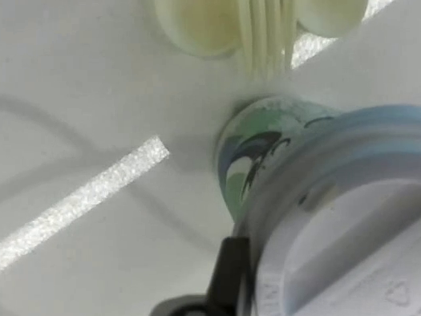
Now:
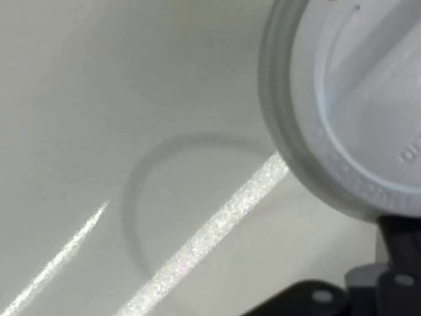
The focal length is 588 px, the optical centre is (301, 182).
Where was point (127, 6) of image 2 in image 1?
[60, 67]
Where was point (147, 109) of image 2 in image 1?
[62, 178]
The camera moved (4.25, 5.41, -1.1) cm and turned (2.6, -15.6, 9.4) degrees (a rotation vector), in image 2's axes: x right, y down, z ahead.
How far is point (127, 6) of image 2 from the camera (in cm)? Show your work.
Match in image 1: (60, 67)
Lens distortion: small
Without the rotation = (60, 67) rotated by (-2.6, 15.6, -9.4) degrees = (220, 127)
Shift in y = 127 - 6 = 121 px
Pixels from centre = 127 - 182 = -55 px
Depth = (focal length * move down - pixels from centre * move ahead) / shift = (588 * 5.41 - (-55) * (-1.1)) / 121 = (3181.08 - 60.5) / 121 = 3120.58 / 121 = 25.8 cm
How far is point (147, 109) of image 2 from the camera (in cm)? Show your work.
Match in image 1: (62, 178)
Lens distortion: small
Without the rotation = (62, 178) rotated by (-2.6, 15.6, -9.4) degrees = (237, 228)
Shift in y = 228 - 109 = 119 px
Pixels from centre = 228 - 182 = 46 px
Depth = (focal length * move down - pixels from centre * move ahead) / shift = (588 * 5.41 - 46 * (-1.1)) / 119 = (3181.08 - (-50.6)) / 119 = 3231.68 / 119 = 27.2 cm
